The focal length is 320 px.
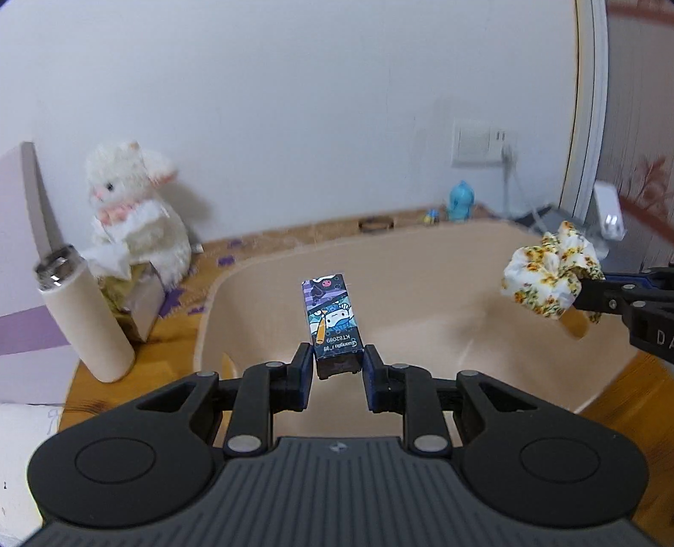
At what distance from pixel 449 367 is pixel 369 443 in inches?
10.37

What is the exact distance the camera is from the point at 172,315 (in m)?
0.38

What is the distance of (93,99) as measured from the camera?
13.42 inches

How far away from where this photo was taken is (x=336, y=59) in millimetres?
426

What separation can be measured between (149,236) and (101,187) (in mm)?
106

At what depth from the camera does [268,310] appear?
282mm

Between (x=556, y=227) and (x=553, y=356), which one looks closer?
(x=553, y=356)

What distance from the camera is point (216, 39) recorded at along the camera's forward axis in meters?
0.36

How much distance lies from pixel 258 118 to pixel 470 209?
440mm

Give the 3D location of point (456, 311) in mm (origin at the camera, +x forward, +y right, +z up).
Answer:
(345, 137, -44)

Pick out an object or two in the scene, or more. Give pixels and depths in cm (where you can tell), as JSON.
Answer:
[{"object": "cream bottle", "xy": [83, 316], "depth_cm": 24.0}, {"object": "bracelet", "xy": [376, 222]}, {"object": "small dark cartoon-printed box", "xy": [334, 314], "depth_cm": 15.1}, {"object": "beige plastic basin", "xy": [423, 261], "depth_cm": 30.2}, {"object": "tissue box", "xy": [134, 303], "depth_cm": 33.0}, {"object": "wooden table", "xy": [181, 320], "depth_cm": 37.6}]

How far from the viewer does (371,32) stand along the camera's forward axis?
0.41 m

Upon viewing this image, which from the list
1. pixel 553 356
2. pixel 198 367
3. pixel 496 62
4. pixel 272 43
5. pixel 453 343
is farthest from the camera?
pixel 496 62

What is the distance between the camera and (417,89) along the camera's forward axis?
484 millimetres

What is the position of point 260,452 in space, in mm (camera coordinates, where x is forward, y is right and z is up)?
(58, -16, -38)

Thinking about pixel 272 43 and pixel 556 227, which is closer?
pixel 272 43

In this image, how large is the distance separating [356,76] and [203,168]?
0.30 meters

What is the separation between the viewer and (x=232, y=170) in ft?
1.61
